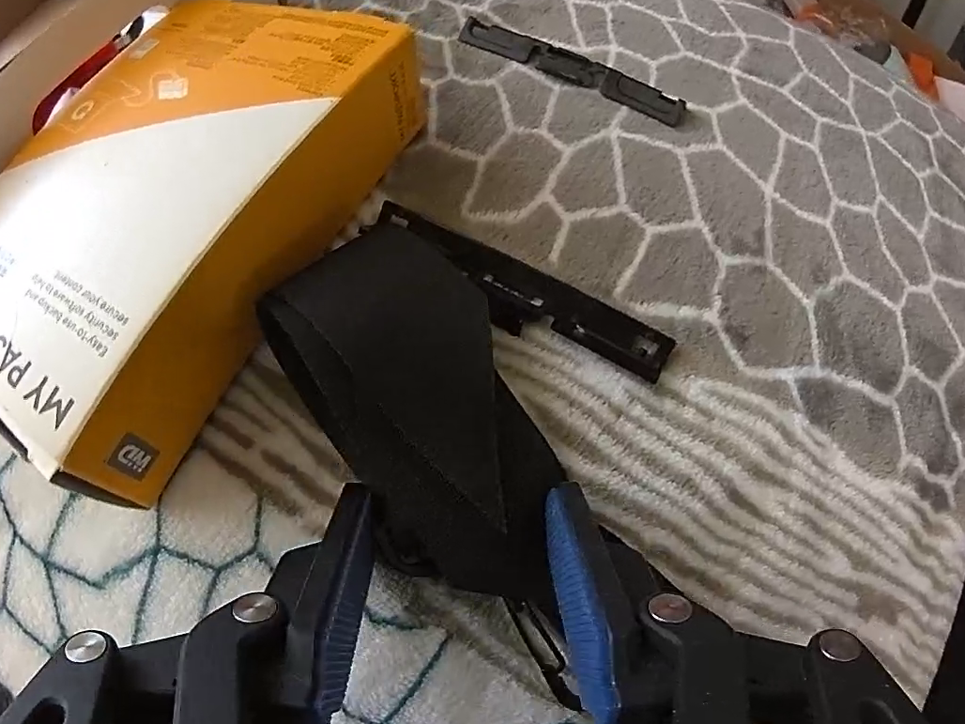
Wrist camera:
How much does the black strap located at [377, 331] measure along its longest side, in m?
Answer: About 0.091m.
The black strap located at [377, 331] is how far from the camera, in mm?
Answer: 117mm, roughly.
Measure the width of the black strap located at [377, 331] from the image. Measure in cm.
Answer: It's about 3.6cm across.
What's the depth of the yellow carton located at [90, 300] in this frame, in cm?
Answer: Roughly 10.7cm from the viewpoint.
